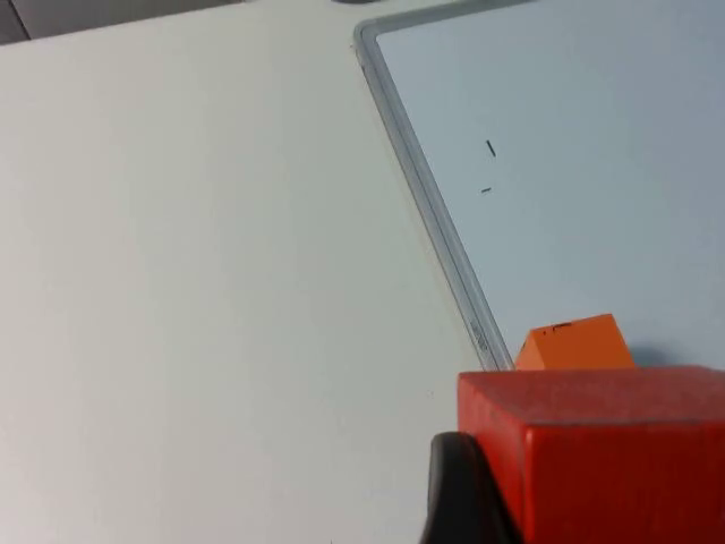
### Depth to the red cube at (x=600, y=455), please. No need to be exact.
About 4 in

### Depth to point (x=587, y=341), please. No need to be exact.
About 15 in

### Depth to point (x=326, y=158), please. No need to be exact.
About 20 in

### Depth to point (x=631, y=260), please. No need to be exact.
About 19 in

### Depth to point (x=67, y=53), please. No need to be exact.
About 22 in

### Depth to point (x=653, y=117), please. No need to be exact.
About 21 in

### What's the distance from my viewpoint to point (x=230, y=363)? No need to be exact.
About 17 in

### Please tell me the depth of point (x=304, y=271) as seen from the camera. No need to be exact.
About 19 in

